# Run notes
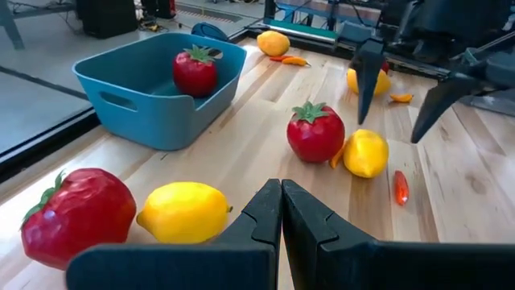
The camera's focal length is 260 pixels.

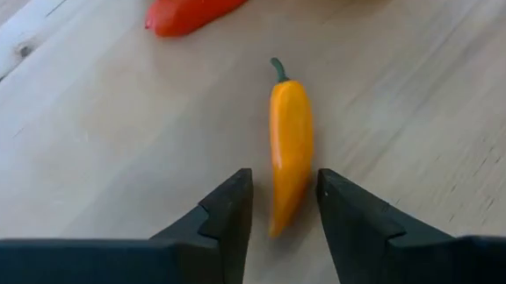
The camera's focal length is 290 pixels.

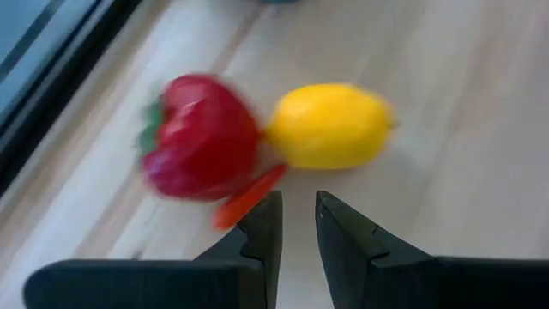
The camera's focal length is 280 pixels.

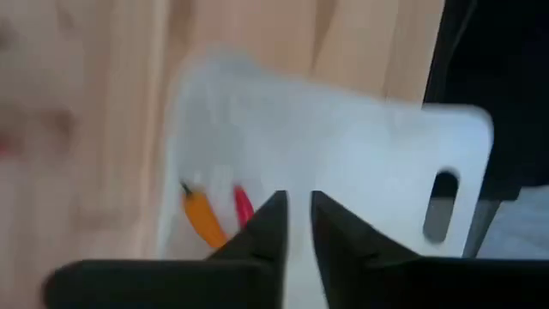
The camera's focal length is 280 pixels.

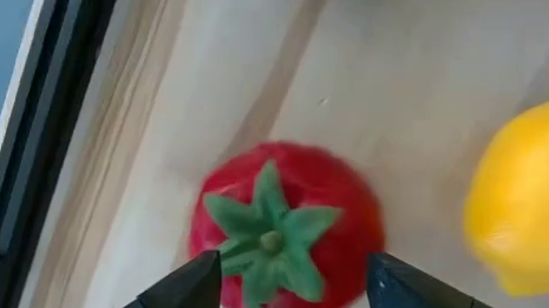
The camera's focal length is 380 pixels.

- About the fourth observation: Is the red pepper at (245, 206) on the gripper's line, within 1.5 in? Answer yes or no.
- No
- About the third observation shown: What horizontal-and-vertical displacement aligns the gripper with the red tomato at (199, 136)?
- Left: 1.8 in / up: 0.8 in
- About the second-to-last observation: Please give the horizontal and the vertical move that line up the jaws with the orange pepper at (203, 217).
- Left: 2.5 in / down: 2.1 in
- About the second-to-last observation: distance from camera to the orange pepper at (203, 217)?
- About 7.8 in
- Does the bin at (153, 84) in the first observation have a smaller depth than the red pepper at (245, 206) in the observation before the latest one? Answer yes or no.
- No
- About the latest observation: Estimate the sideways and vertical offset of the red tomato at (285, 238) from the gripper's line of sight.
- Left: 0.1 in / up: 0.3 in
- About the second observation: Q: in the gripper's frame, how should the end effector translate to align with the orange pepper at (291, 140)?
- Right: 0.0 in / up: 0.7 in
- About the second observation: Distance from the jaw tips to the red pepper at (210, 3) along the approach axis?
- About 1.1 in
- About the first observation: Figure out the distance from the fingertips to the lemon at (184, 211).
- About 4.4 in
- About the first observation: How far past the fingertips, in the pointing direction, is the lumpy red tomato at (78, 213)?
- About 1.6 in
